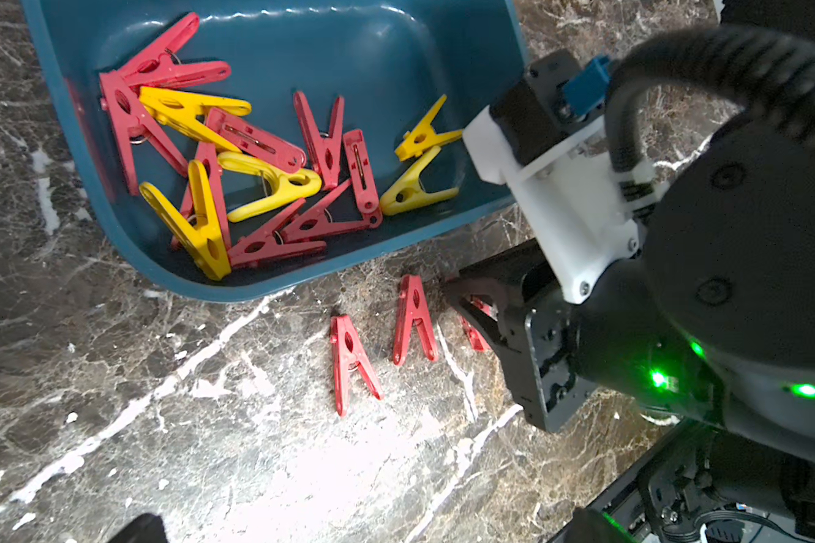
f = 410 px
If y grows downward from the top of the photo, does the yellow clothespin located at (422, 136) have a bigger y than the red plastic clothespin located at (410, 307)?

no

If a banner gradually covered the image from the bottom up, which of the yellow clothespin located at (422, 136) or the red plastic clothespin located at (410, 307) would be hidden first?

the red plastic clothespin

